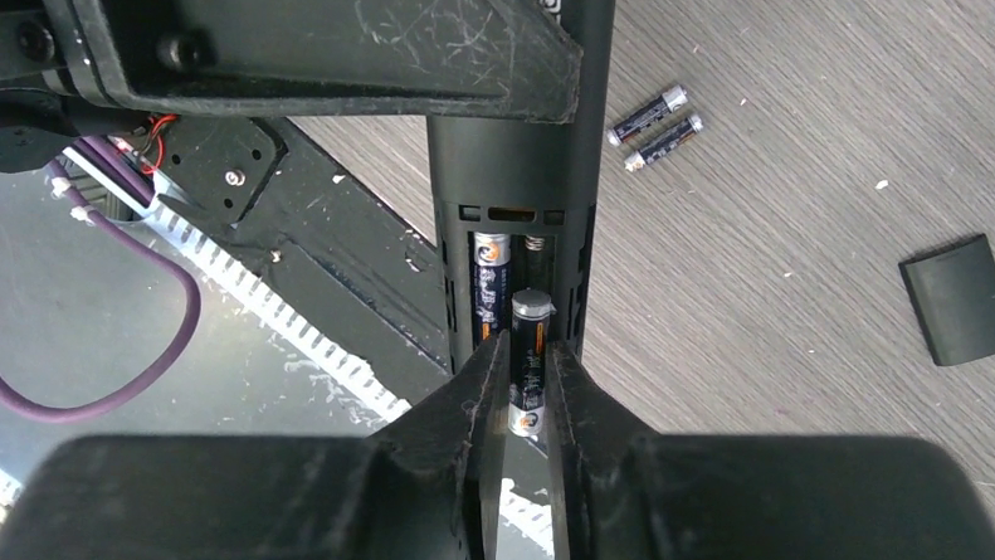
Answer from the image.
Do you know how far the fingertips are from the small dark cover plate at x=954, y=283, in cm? 24.9 cm
